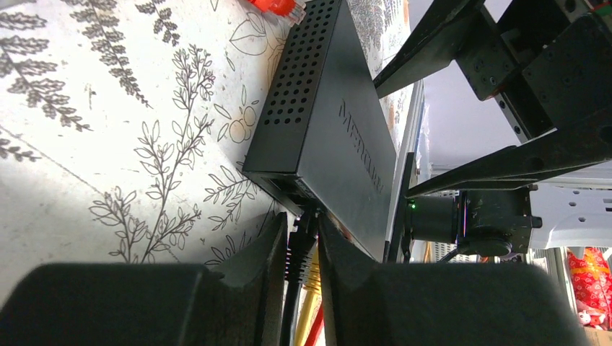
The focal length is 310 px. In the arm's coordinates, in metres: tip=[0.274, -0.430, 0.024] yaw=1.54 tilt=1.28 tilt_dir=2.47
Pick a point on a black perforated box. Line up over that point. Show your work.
Black perforated box: pixel (322, 151)
Where the gripper would land: (302, 215)
Error right in the picture ≈ -0.010 m (as if seen from straight overhead; perspective puts the point's pixel right of the landing spot)
Error up in the picture ≈ 0.030 m
Picture right, in the arm's axes = (cos(yaw), sin(yaw)) = (cos(1.54), sin(1.54)) = (0.031, 1.000)
Picture up, in the arm's axes = (-sin(yaw), cos(yaw)) = (-1.000, 0.031)
Move = error right * picture right + error up * picture up = -0.010 * (0.031, 1.000) + 0.030 * (-1.000, 0.031) = (-0.030, -0.009) m
New position = tip + move = (0.274, -0.430) + (-0.030, -0.009) = (0.244, -0.439) m
Distance to move = sqrt((-0.030)^2 + (-0.009)^2) = 0.031 m
Lined up to begin with (within 0.02 m)? 0.031 >= 0.02, so no
